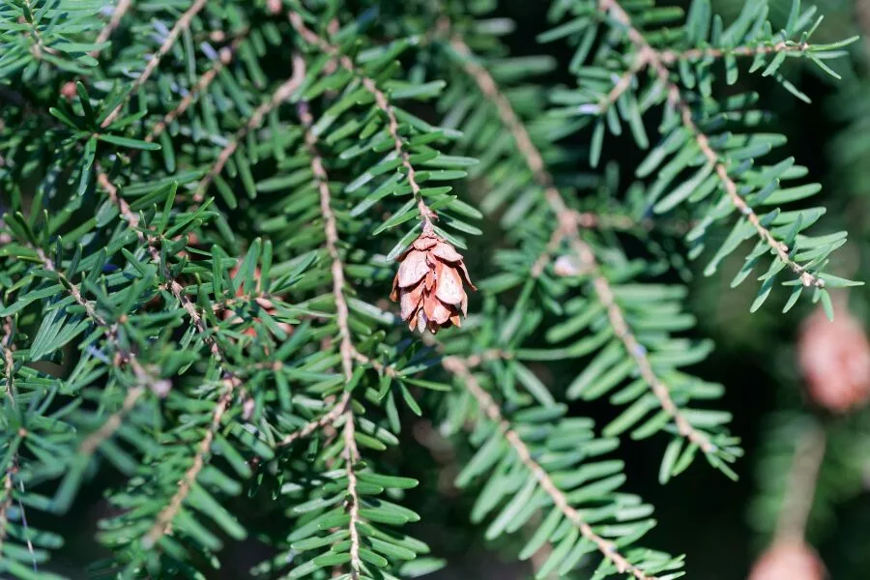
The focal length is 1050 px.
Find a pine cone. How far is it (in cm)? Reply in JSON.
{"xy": [431, 284], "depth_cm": 18.3}
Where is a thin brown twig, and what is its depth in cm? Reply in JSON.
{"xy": [576, 245], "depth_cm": 23.3}
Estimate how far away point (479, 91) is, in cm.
23.9
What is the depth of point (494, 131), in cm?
23.9
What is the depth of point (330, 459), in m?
0.20
